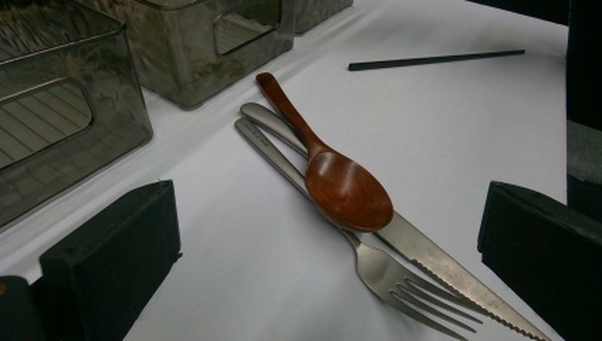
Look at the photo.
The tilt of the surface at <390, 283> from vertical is 87°.
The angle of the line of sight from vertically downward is 42°.
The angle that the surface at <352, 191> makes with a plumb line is 86°.
